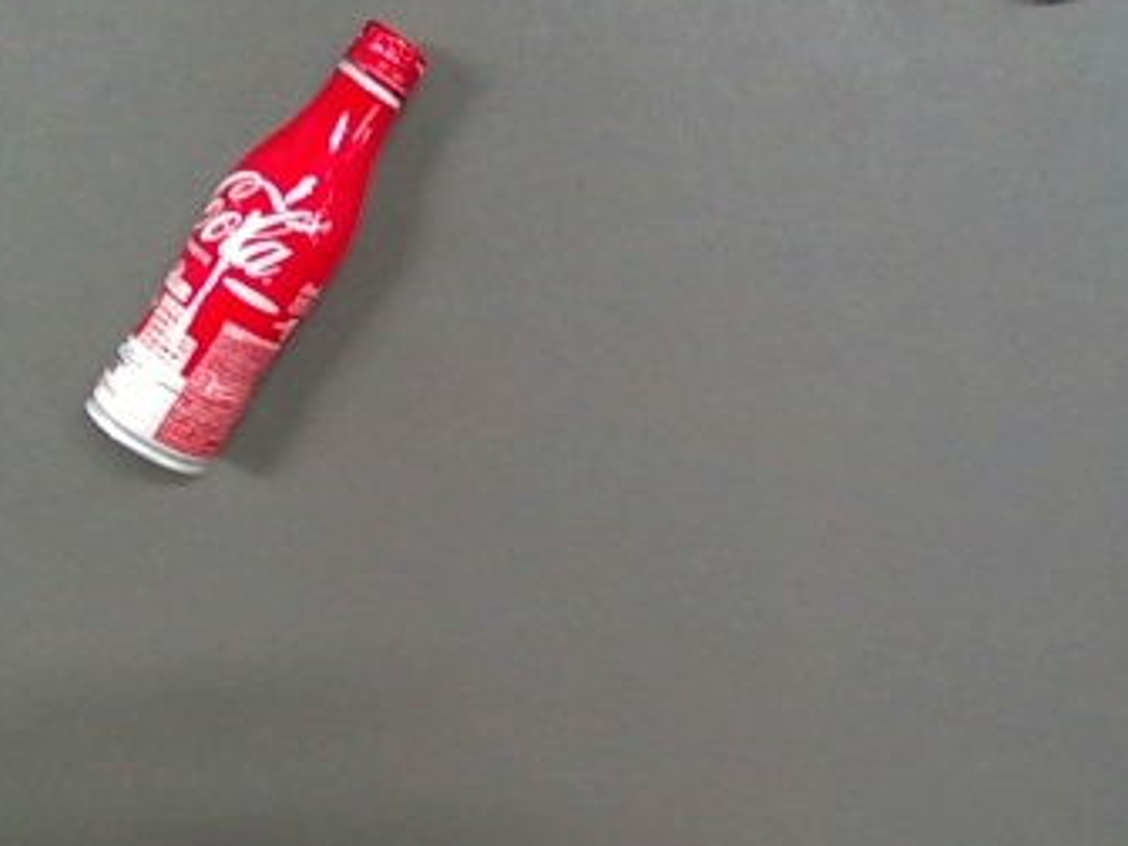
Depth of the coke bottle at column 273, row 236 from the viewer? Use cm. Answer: 47.8 centimeters
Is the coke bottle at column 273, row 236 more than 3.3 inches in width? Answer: no
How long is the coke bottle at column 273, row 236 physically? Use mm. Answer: 185 millimeters
